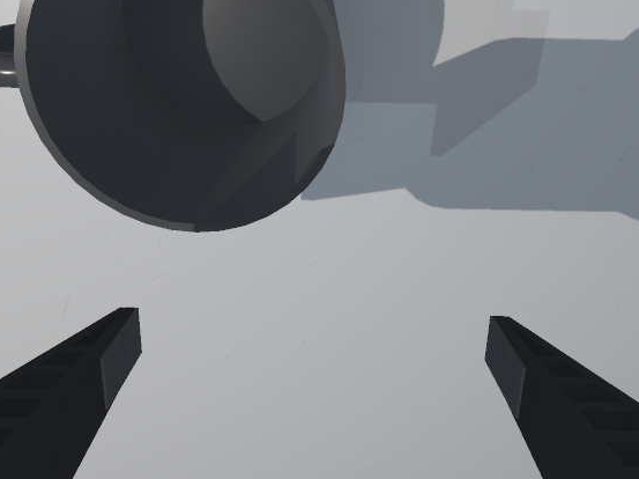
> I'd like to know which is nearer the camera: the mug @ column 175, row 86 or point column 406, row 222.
mug @ column 175, row 86
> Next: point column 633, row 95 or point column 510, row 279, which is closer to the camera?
point column 633, row 95
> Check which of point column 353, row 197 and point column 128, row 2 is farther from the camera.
point column 353, row 197
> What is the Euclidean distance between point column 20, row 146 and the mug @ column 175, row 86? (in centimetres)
8.1
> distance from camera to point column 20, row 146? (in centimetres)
27.0
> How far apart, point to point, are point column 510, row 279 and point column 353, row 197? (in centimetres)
9.8
